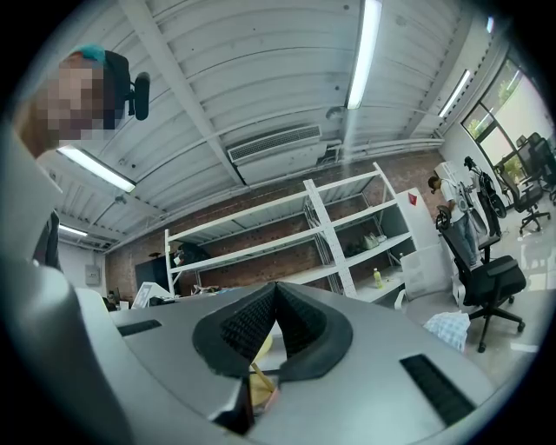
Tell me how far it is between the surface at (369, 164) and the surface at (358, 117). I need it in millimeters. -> About 976 millimeters apart.
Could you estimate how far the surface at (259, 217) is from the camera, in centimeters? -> Roughly 180.3 centimeters.
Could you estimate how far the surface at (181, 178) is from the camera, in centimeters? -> Close to 195.6 centimeters.
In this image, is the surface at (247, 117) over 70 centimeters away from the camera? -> yes
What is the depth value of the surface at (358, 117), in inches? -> 67.0 inches, roughly.
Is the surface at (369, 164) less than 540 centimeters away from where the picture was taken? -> yes
